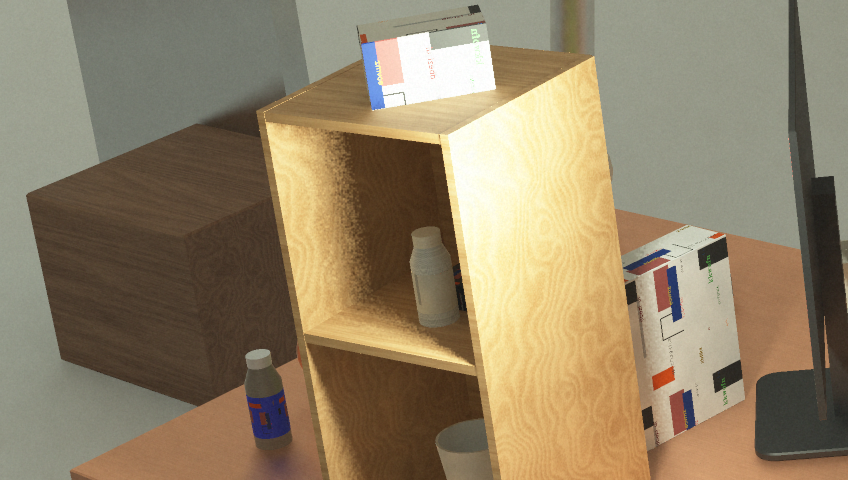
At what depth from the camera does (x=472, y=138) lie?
2.692 metres

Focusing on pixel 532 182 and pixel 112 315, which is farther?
pixel 112 315

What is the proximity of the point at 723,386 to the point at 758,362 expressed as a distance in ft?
0.442

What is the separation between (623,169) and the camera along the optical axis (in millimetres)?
5958

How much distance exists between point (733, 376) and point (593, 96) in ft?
1.637

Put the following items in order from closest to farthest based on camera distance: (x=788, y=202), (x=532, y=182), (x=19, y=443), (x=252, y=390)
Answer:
(x=532, y=182) → (x=252, y=390) → (x=19, y=443) → (x=788, y=202)

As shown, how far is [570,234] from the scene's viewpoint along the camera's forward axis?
283.5 cm

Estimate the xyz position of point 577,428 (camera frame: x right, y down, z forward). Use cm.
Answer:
(16.2, 19.9, 288.6)

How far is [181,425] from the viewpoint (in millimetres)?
3378

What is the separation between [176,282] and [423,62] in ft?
7.556

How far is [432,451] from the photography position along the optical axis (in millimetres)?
3100

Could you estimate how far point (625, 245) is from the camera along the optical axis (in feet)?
12.191

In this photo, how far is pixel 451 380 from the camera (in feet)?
10.206

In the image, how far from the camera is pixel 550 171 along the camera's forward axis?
2.796 metres

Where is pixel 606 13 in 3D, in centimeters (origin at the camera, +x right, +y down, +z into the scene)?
(47.1, -58.4, 706.7)

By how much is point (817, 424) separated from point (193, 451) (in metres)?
0.753

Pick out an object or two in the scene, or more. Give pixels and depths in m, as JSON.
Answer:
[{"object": "bottle", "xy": [266, 402], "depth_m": 3.249}]

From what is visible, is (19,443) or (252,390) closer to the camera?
(252,390)
